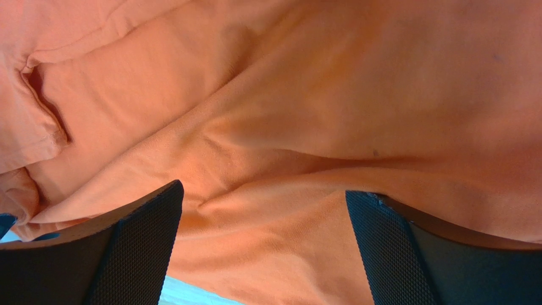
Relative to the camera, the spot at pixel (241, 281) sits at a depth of twenty centimetres.
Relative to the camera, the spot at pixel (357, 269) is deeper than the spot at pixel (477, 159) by five centimetres.
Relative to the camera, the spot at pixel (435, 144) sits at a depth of twelve centimetres.
